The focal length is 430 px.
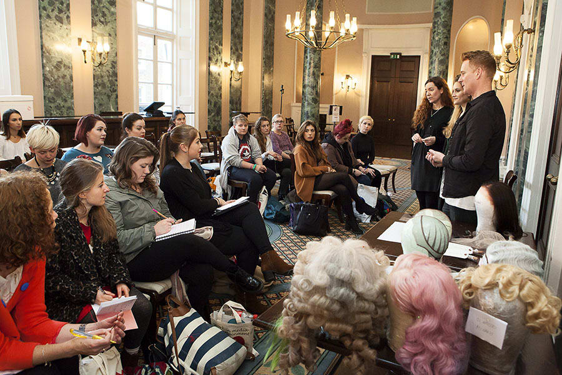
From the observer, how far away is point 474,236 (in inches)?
96.0

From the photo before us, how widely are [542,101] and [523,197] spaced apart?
36.4 inches

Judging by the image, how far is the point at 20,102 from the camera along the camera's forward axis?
666 centimetres

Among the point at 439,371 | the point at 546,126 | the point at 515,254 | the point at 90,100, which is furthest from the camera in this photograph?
the point at 90,100

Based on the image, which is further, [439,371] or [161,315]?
[161,315]

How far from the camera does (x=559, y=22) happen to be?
318 centimetres

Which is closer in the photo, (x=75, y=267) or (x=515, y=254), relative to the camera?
(x=515, y=254)

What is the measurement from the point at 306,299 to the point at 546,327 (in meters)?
0.72

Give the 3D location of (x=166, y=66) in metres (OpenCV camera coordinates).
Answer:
(-2.94, -3.10, 11.03)

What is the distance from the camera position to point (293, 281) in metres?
1.49

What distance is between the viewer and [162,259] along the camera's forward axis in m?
2.63

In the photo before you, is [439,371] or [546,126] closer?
[439,371]

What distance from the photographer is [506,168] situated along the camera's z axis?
802 cm

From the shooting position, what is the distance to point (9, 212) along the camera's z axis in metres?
1.64

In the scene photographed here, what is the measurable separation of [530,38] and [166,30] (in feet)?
27.3

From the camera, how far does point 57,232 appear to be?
215 centimetres

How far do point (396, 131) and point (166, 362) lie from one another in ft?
46.5

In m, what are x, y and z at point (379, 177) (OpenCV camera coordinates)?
(1.43, -0.14, 6.24)

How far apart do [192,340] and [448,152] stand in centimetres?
203

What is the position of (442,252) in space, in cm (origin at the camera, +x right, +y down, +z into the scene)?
(71, 29, 190)

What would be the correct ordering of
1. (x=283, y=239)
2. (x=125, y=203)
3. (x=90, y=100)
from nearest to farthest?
1. (x=125, y=203)
2. (x=283, y=239)
3. (x=90, y=100)

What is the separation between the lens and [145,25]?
10.2 meters

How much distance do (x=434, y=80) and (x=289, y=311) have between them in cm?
307
